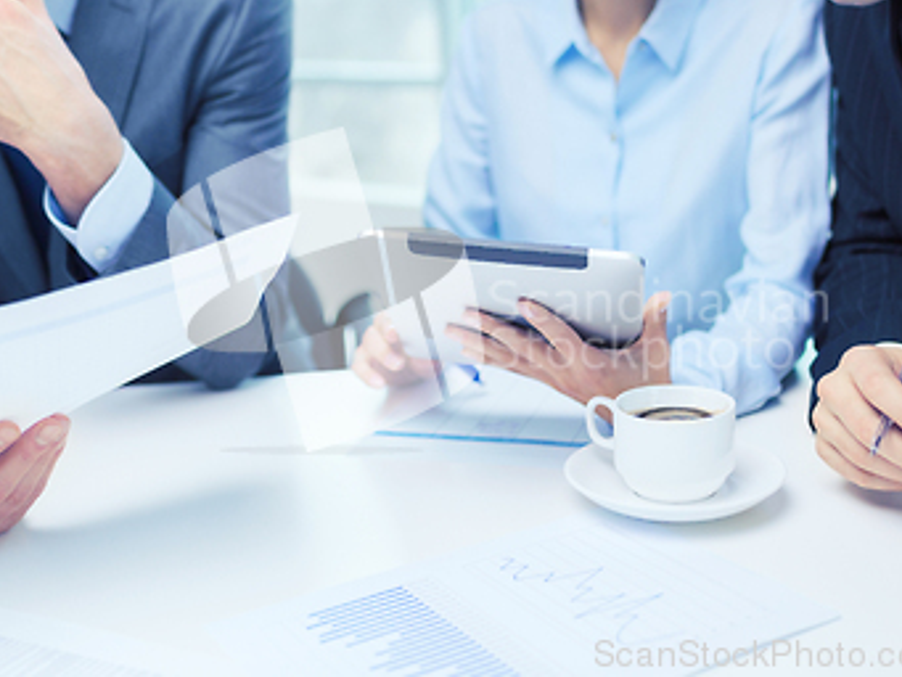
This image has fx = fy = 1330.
Estimate the actual length of the white saucer.
[A] 29.8 cm
[B] 15.6 cm
[C] 8.1 cm
-> [B] 15.6 cm
Let's figure out how wide the white coffee cup is.
[A] 4.5 cm
[B] 14.5 cm
[C] 2.5 cm
[D] 8.1 cm
-> [D] 8.1 cm
The white coffee cup — depth?
[A] 25.8 cm
[B] 175.1 cm
[C] 92.4 cm
[D] 48.8 cm
-> [C] 92.4 cm
